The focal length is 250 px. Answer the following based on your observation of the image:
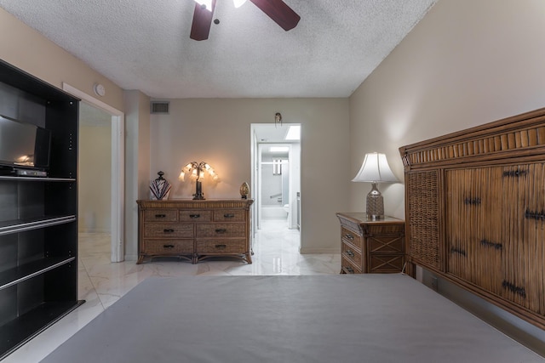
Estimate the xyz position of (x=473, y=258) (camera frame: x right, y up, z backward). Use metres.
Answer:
(0.99, -0.38, -1.23)

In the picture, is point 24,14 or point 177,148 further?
point 177,148

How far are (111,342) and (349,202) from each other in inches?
138

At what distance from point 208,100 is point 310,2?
2.44 meters

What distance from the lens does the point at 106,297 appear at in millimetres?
2430

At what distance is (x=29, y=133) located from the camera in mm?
1953

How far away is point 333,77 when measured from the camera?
3.19 meters

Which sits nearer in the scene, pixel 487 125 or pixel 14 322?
pixel 487 125

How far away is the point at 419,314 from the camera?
103 cm

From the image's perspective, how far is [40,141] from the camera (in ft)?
6.75

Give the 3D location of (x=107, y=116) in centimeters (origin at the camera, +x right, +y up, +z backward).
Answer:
(-317, 126, -482)

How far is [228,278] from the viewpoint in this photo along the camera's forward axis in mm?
1422

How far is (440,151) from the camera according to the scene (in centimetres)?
146

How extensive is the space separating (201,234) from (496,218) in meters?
3.13

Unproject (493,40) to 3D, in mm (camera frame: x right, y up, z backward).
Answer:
(1156, 739, -1312)

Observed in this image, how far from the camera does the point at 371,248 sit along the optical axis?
1.98 metres

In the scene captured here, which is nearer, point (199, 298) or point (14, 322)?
point (199, 298)

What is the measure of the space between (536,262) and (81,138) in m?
7.14

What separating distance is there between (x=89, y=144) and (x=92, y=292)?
4.27 meters

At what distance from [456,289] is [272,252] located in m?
2.78

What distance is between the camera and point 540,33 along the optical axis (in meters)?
1.08

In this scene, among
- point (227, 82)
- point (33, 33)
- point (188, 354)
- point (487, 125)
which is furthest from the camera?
point (227, 82)

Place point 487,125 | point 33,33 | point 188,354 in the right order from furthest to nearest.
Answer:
1. point 33,33
2. point 487,125
3. point 188,354
